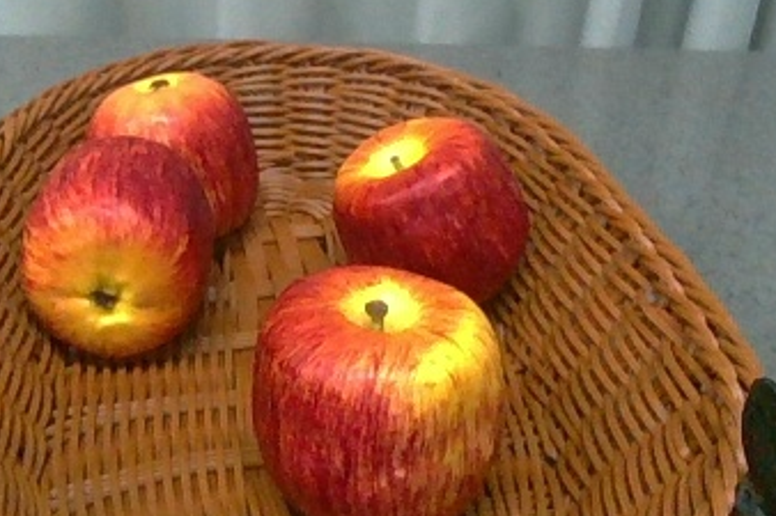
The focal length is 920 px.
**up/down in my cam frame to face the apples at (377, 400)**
It's down.

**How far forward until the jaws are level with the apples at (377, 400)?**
9.5 cm more.

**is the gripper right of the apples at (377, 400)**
no

